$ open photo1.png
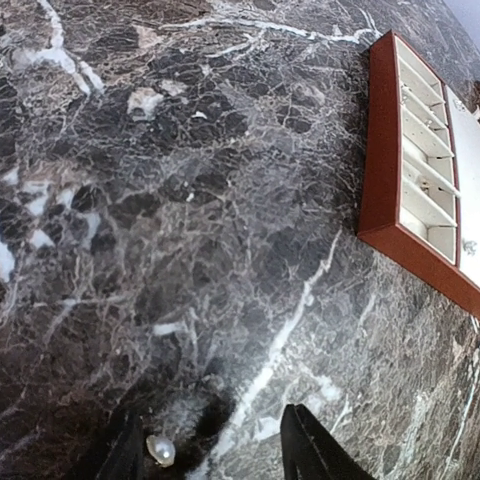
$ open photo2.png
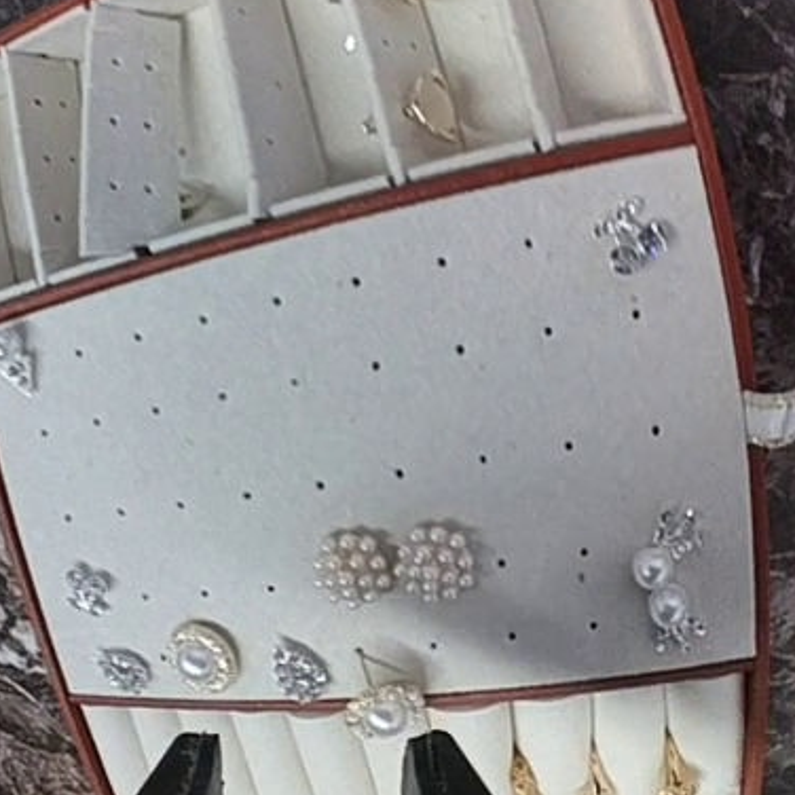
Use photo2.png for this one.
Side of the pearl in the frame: right.
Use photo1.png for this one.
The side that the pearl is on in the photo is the left.
